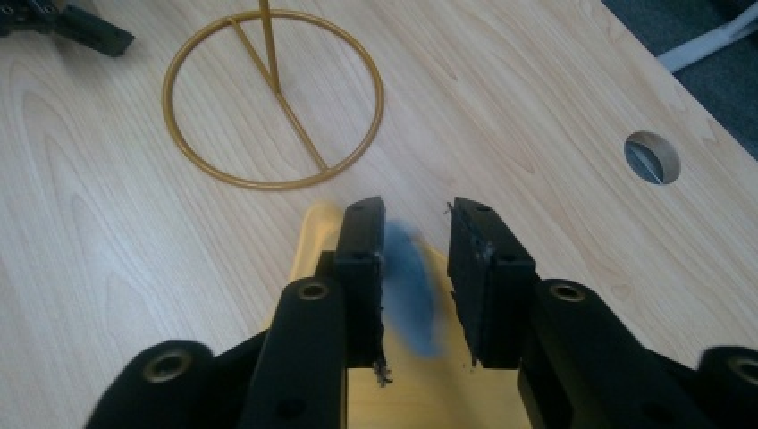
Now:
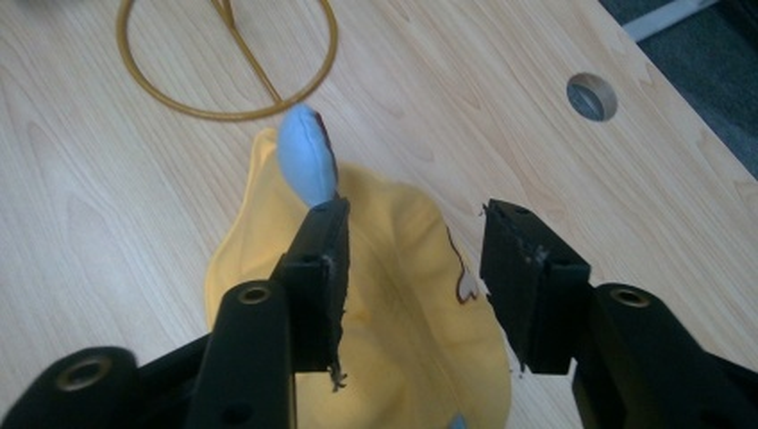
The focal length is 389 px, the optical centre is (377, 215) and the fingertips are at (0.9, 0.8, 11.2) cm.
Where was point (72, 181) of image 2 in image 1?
[112, 258]
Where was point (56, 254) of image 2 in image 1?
[93, 338]
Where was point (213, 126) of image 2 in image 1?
[257, 195]
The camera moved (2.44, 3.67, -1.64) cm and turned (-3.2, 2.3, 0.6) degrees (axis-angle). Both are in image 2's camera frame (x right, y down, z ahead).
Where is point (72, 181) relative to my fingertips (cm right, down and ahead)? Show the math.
In image 1: (112, 258)
Lens distortion: small
With the camera's turn undone = (112, 258) rotated by (3.2, -2.3, -0.6) degrees = (90, 240)
Shift in y = 240 − 181 = 59 px
Pixels from centre = 240 − 215 = 25 px
Depth = (focal length × move down − pixels from centre × move ahead) / shift = (389 × 3.67 − 25 × (-1.64)) / 59 = (1427.63 − (-41)) / 59 = 1468.63 / 59 = 24.9 cm
Right of the camera ≈ -19.7 cm
Down from the camera ≈ -2.2 cm
Offset = (right, down, depth) − fingertips = (-19.7, -2.2, 24.9) − (0.9, 0.8, 11.2) = (-20.6, -3.0, 13.7) cm
Would closing now pinch that exact spot? no
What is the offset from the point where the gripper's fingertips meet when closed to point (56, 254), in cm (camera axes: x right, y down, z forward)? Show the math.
In image 1: (93, 338)
Lens distortion: small
With the camera's turn undone = (93, 338) rotated by (3.2, -2.3, -0.6) degrees = (75, 321)
Shift in y = 321 − 254 = 67 px
Pixels from centre = 321 − 215 = 106 px
Depth = (focal length × move down − pixels from centre × move ahead) / shift = (389 × 3.67 − 106 × (-1.64)) / 67 = (1427.63 − (-173.84)) / 67 = 1601.47 / 67 = 23.9 cm
Right of the camera ≈ -19.9 cm
Down from the camera ≈ 2.5 cm
Offset = (right, down, depth) − fingertips = (-19.9, 2.5, 23.9) − (0.9, 0.8, 11.2) = (-20.8, 1.7, 12.7) cm
Would closing now pinch that exact spot? no
